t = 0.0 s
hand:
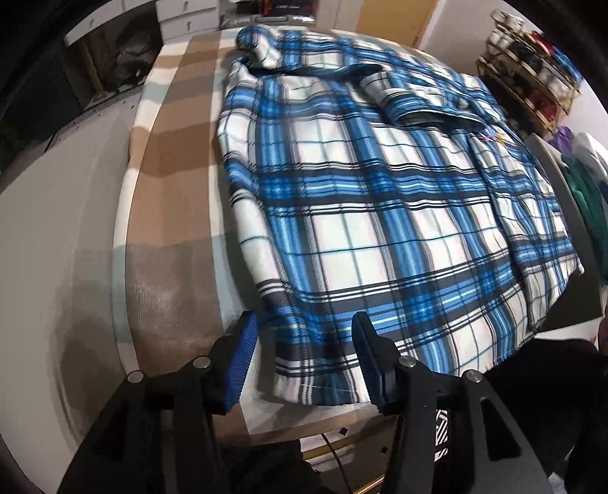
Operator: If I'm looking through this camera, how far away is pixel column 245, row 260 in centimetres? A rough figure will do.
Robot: Around 13 centimetres.
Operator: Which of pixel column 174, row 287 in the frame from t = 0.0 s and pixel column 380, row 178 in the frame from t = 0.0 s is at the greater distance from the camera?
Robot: Pixel column 380, row 178 in the frame from t = 0.0 s.
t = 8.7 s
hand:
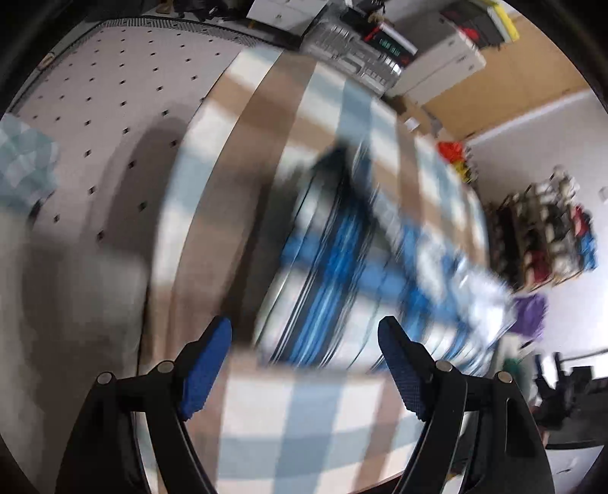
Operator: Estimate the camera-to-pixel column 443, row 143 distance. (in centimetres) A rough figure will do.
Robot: Around 139 centimetres.
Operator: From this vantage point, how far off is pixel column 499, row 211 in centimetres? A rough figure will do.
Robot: Around 118 centimetres.
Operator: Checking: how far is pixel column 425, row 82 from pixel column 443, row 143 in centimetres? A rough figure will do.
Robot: Around 60 centimetres.
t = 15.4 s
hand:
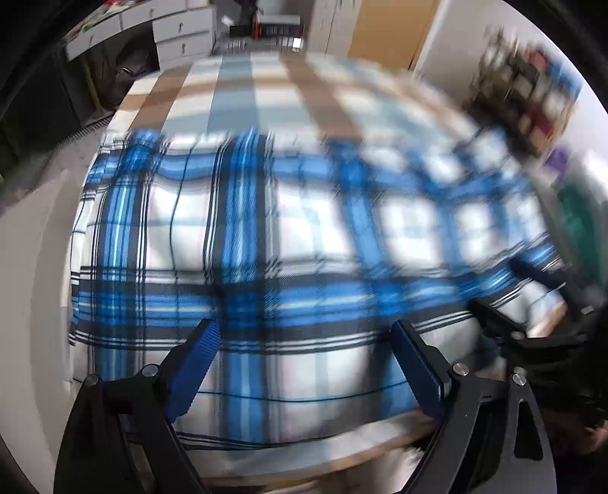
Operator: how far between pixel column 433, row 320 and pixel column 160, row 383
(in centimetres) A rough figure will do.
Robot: Around 15 centimetres.
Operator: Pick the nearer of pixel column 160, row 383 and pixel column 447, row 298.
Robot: Pixel column 160, row 383.
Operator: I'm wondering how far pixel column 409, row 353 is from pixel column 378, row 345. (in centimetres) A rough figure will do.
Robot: Around 3 centimetres.
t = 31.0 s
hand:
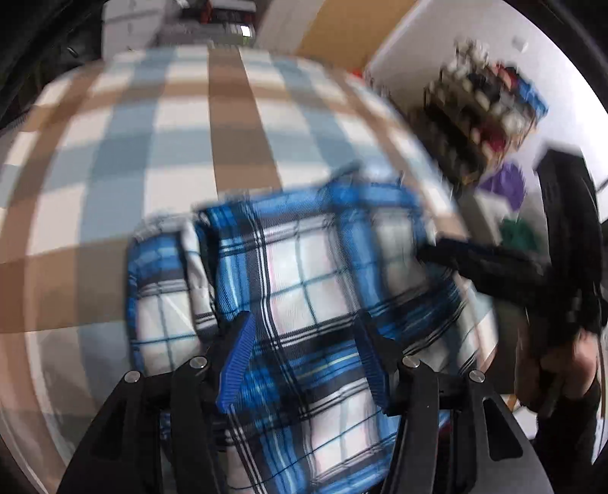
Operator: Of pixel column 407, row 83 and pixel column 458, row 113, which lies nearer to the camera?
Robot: Pixel column 458, row 113.
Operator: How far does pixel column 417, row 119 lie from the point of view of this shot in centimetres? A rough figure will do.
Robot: Around 123 centimetres.
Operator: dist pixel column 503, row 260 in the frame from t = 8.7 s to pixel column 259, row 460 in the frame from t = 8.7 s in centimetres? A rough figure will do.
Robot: Around 162 centimetres.
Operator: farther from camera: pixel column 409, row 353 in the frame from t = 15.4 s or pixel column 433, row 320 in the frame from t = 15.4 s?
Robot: Pixel column 433, row 320 in the frame from t = 15.4 s.
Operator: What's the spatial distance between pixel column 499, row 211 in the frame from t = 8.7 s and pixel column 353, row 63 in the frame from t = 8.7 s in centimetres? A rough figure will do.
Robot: Around 132 centimetres.
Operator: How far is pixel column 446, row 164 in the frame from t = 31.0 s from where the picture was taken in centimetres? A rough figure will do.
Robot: Around 115 centimetres.
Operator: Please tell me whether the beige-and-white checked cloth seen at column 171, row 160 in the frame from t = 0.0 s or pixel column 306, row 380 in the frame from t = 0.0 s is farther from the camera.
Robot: The beige-and-white checked cloth seen at column 171, row 160 in the frame from t = 0.0 s.
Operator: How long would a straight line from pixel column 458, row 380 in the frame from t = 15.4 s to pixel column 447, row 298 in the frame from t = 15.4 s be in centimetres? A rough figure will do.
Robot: Around 9 centimetres.
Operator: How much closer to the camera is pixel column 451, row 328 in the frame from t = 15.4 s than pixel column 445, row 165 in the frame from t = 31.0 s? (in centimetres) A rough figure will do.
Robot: 103 centimetres.
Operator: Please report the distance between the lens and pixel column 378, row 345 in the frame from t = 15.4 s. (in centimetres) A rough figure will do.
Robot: Around 12 centimetres.
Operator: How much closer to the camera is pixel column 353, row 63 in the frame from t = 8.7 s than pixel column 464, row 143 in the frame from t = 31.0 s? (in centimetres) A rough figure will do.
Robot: 21 centimetres.
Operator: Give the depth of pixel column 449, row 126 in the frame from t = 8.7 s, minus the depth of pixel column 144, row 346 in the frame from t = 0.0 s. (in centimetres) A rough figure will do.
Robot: 150 centimetres.
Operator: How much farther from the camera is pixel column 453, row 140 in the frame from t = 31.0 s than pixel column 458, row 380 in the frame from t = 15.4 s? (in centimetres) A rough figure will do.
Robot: 100 centimetres.
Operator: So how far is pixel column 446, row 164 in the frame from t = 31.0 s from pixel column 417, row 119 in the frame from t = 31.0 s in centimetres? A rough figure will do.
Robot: Around 38 centimetres.
